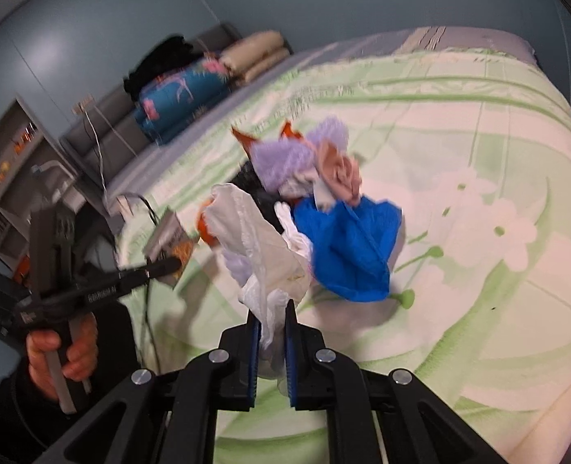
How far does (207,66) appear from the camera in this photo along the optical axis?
1278 mm

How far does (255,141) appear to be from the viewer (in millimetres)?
388

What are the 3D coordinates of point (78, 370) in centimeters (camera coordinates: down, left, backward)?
(13.3, 20.0, -15.2)

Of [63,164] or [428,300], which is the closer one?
[428,300]

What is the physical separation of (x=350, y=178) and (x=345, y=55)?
108.9 centimetres

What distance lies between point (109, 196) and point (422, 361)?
1.711 m

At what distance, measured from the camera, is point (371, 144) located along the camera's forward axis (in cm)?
31.2

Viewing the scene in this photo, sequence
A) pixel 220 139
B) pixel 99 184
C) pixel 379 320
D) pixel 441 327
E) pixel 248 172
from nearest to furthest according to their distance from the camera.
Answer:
pixel 441 327 < pixel 379 320 < pixel 248 172 < pixel 220 139 < pixel 99 184

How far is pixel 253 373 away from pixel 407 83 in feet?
1.676

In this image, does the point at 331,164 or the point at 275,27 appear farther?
the point at 275,27

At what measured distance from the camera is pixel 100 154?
1420mm

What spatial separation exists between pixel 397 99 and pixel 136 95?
1609mm

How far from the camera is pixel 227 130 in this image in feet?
2.321

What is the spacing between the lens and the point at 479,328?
0.367ft

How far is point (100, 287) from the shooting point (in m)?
0.159

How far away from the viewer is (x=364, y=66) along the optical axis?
1.807 ft

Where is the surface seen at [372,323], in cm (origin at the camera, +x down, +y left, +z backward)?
(6.3, -6.2, -16.0)

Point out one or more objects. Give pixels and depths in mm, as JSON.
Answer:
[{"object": "white crumpled tissue", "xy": [260, 247], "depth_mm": 106}, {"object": "blue cloth", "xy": [354, 247], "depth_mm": 154}]
